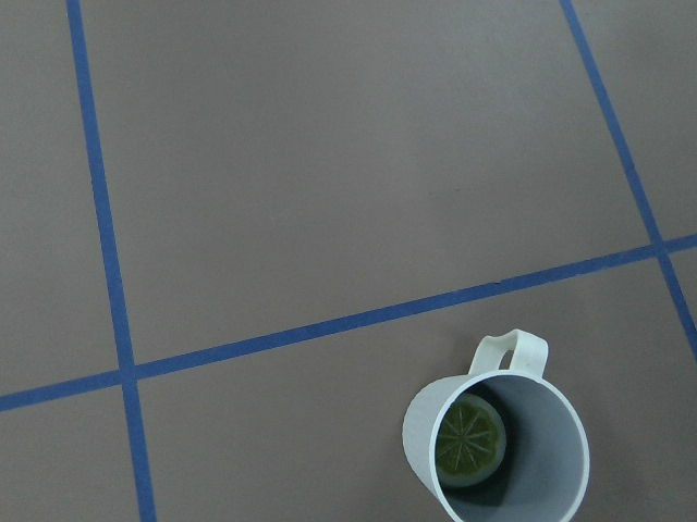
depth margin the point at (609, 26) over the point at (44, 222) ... 6.8 centimeters.
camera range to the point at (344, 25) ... 40.5 centimeters.
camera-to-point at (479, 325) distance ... 35.9 centimeters.
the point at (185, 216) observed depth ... 36.2 centimeters.
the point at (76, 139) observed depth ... 36.9 centimeters.
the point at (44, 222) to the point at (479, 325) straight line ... 31.5 centimeters.
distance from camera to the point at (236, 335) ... 34.7 centimeters.
